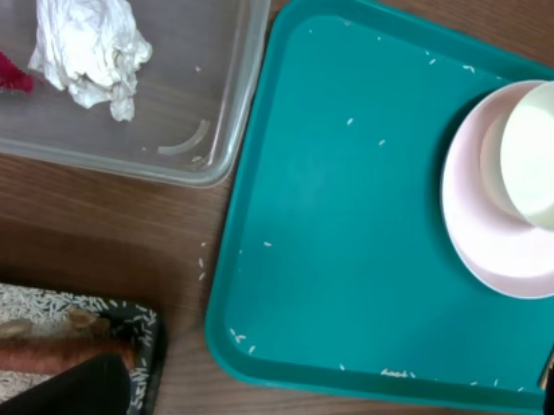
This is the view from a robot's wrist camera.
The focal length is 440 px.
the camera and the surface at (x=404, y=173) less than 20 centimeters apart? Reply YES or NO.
NO
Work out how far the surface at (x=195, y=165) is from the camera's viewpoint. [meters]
0.327 meters
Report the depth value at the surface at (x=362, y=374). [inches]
13.8 inches
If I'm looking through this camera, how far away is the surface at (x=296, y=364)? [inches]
13.6 inches
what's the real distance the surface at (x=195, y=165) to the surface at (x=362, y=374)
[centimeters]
21.2 centimeters
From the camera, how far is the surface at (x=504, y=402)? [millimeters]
362 millimeters
